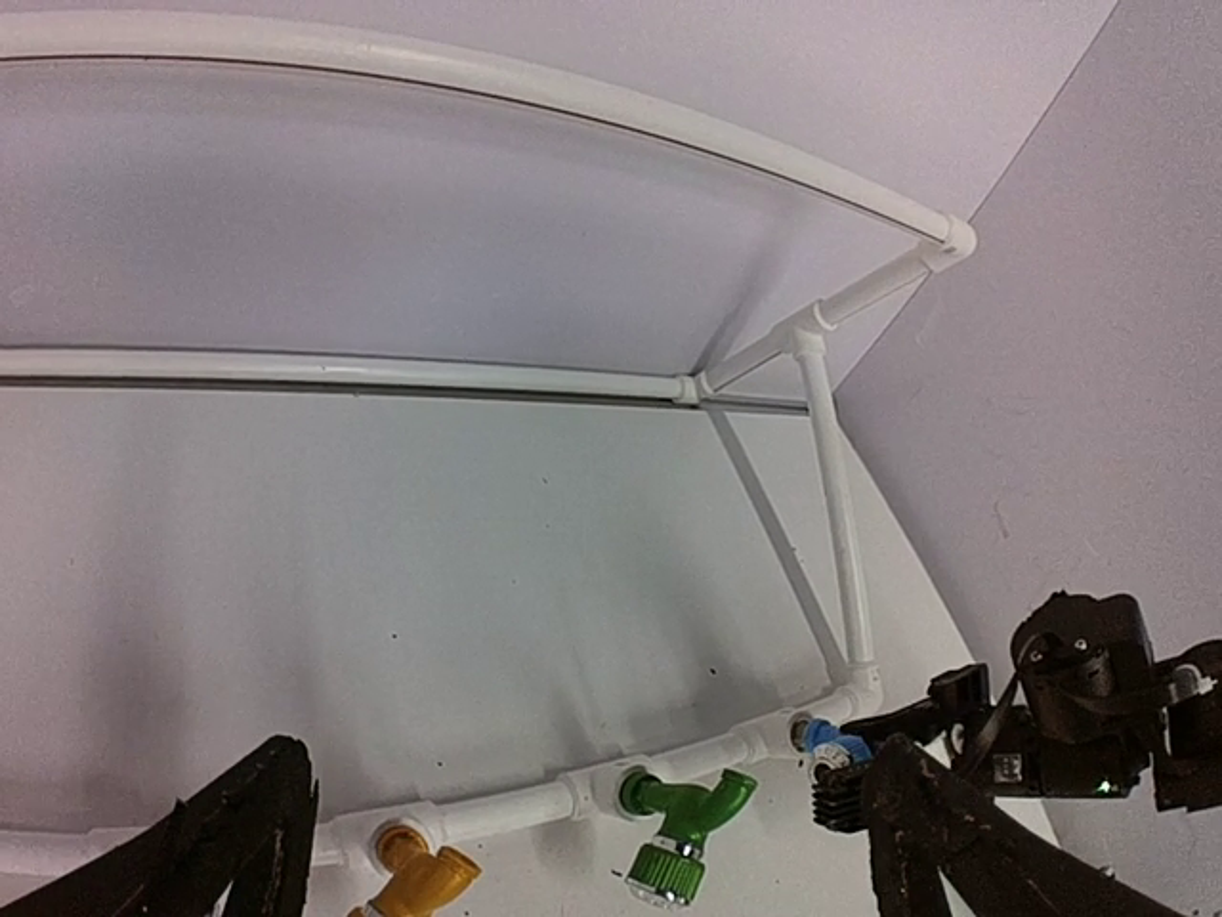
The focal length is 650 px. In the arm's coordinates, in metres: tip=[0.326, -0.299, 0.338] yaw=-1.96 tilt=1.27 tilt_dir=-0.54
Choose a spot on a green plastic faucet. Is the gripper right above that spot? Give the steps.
Green plastic faucet: pixel (669, 868)
Where the gripper would land: (386, 886)
Offset right in the image ≈ 0.142 m
Offset up in the image ≈ 0.021 m
Image right, in the arm's axes = (cos(yaw), sin(yaw)) = (cos(-1.96), sin(-1.96)) = (-0.379, -0.925)
Image up, in the arm's axes = (-sin(yaw), cos(yaw)) = (0.925, -0.379)
Move = offset right * image right + offset up * image up = 0.142 * (-0.379, -0.925) + 0.021 * (0.925, -0.379) = (-0.034, -0.139) m
Target = tip + move = (0.326, -0.299) + (-0.034, -0.139) = (0.292, -0.438) m
Length of the move = sqrt((-0.034)^2 + (-0.139)^2) = 0.143 m
Lined up (within 0.02 m)? 0.143 >= 0.02, so no
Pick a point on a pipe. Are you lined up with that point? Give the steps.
Pipe: pixel (273, 33)
Where the gripper would land: (386, 886)
Offset right in the image ≈ -0.155 m
Offset up in the image ≈ 0.241 m
Image right, in the arm's axes = (cos(yaw), sin(yaw)) = (cos(-1.96), sin(-1.96)) = (-0.379, -0.925)
Image up, in the arm's axes = (-sin(yaw), cos(yaw)) = (0.925, -0.379)
Move = offset right * image right + offset up * image up = -0.155 * (-0.379, -0.925) + 0.241 * (0.925, -0.379) = (0.282, 0.052) m
Target = tip + move = (0.326, -0.299) + (0.282, 0.052) = (0.608, -0.247) m
Length of the move = sqrt(0.282^2 + 0.052^2) = 0.287 m
Lined up (within 0.02 m)? 0.287 >= 0.02, so no
